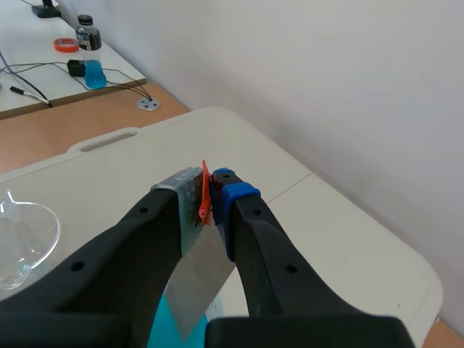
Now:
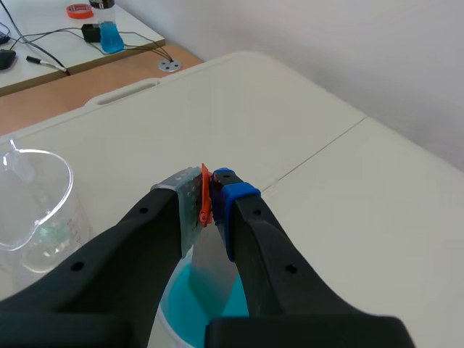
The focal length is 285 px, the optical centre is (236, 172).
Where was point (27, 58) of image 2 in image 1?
[11, 88]
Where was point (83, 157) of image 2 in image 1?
[65, 200]
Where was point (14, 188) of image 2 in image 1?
[5, 231]
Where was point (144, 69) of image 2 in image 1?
[124, 106]
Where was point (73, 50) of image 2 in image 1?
[57, 82]
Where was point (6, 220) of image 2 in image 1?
out of view
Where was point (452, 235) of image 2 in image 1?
[368, 278]
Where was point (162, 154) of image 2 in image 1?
[135, 200]
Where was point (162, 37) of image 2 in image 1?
[143, 76]
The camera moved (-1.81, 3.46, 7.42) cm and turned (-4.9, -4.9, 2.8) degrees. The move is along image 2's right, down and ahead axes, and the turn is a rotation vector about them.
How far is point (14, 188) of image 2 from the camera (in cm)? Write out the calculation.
In image 1: (5, 231)
Lens distortion: small
Without the rotation = (5, 231) rotated by (4.9, 4.9, -2.8) degrees = (48, 213)
Shift in x = 48 - 14 = 34 px
Pixels from centre = 48 - 236 = -188 px
Depth = (focal length * move right - pixels from centre * move ahead) / shift = (285 * (-1.81) - (-188) * 7.42) / 34 = (-515.85 - (-1394.96)) / 34 = 879.11 / 34 = 25.9 cm
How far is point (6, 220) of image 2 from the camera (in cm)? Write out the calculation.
In image 1: out of view, so can't triangulate
Depth by eye ≈ 28.8 cm
